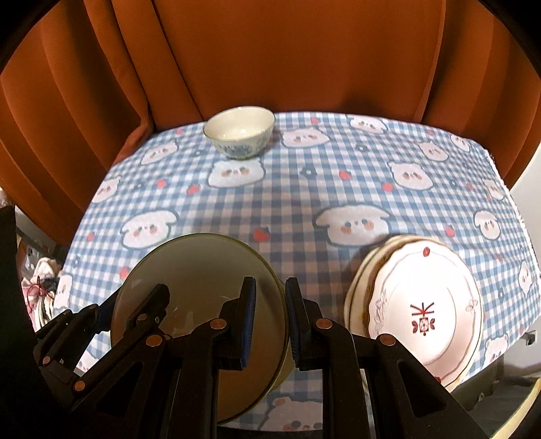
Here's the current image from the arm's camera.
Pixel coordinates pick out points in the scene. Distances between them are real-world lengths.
Point (158, 312) and point (199, 183) sit about 26.9 centimeters from each other.
Between point (396, 233) and point (155, 189), the nearer to the camera turns out to be point (396, 233).
Weighing point (158, 312) against point (412, 157) for camera distance, the nearer is point (158, 312).
Depth comparison of point (199, 183) and point (225, 297): the farther is point (199, 183).
In the real scene, point (366, 291) and point (412, 157) are separated by 34.8 centimeters, point to point.
Point (366, 291) appears at a camera distance of 18.5 centimeters.
The distance from point (396, 233) to point (155, 189) is 41.9 centimeters.
